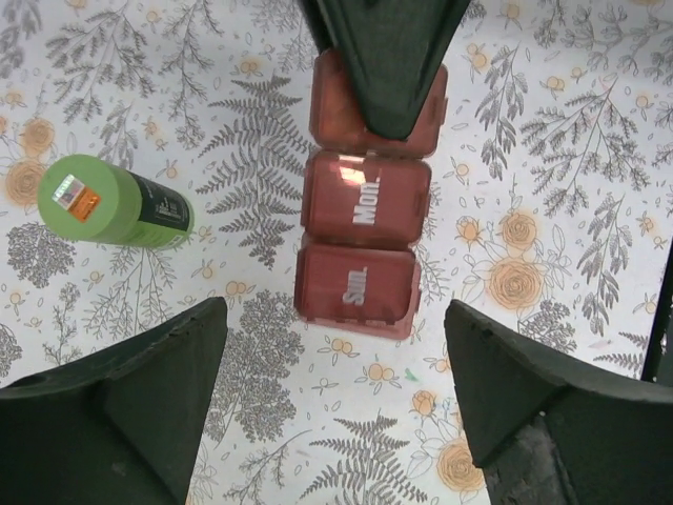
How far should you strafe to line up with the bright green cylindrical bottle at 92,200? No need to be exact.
Left by 14 centimetres.

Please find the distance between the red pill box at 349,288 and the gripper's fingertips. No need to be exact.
Roughly 2 centimetres.

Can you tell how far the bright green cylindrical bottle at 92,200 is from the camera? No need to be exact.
Roughly 23 centimetres.

